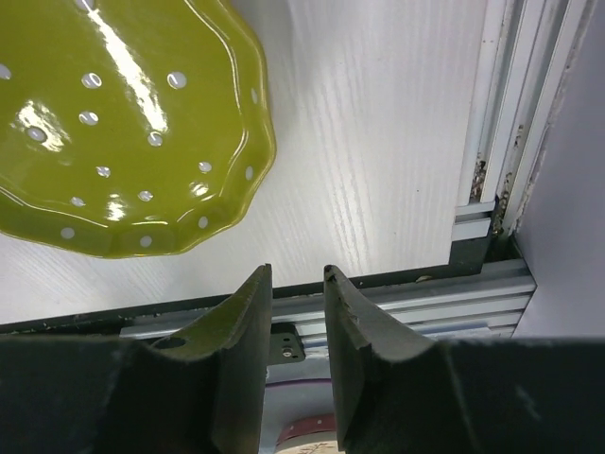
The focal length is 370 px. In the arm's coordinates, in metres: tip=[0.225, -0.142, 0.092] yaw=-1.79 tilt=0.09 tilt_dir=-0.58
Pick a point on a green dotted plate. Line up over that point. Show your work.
Green dotted plate: at (137, 142)
Going straight down, the gripper lands at: (293, 152)
Offset right in the image ≈ -0.080 m
Offset up in the image ≈ 0.013 m
Image right, in the arm's axes = (cos(yaw), sin(yaw)) = (cos(-1.79), sin(-1.79)) = (-0.217, -0.976)
Image up, in the arm's axes = (-sin(yaw), cos(yaw)) = (0.976, -0.217)
Move = offset right × image right + offset up × image up = -0.080 × (-0.217, -0.976) + 0.013 × (0.976, -0.217) = (0.030, 0.075) m
New position = tip + move = (0.225, -0.142) + (0.030, 0.075) = (0.255, -0.067) m
Length of the move = √(0.030² + 0.075²) = 0.081 m
Lined up before the move (within 0.02 m)? 0.081 ≥ 0.02, so no
